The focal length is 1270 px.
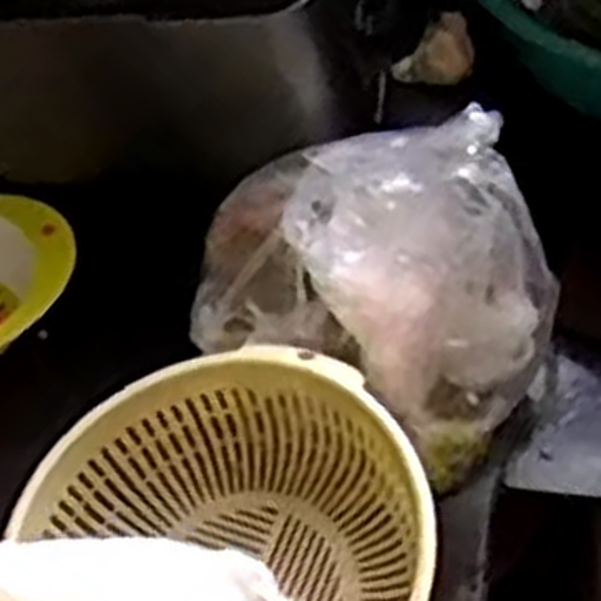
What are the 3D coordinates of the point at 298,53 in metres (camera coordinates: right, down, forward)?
(-0.002, -0.137, 0.706)

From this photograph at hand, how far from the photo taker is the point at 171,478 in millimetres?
741

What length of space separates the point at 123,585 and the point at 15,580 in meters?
0.030

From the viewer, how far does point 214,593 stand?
0.430 m

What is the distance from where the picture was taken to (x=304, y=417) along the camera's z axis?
71.4 centimetres

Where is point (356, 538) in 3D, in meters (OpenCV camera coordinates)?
(0.031, 0.127, 0.705)

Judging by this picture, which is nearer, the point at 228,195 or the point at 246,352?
the point at 246,352

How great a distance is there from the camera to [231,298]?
72.1cm

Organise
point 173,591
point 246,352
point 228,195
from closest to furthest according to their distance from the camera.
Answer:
1. point 173,591
2. point 246,352
3. point 228,195

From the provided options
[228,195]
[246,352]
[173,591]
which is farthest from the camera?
[228,195]

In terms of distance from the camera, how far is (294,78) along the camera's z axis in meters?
0.719

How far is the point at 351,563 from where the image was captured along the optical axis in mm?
697

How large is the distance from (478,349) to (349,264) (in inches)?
3.28

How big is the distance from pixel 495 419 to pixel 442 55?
0.900ft

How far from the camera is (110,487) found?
2.275 feet

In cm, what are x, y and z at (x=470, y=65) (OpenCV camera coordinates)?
(11.6, -16.0, 85.6)

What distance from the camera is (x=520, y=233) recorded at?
2.203 feet

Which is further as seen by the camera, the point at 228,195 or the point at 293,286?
the point at 228,195

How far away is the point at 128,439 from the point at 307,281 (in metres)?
0.124

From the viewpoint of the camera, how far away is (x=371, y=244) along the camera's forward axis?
685 millimetres

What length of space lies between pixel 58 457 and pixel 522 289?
0.836ft

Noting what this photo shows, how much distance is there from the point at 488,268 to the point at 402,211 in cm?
5.6
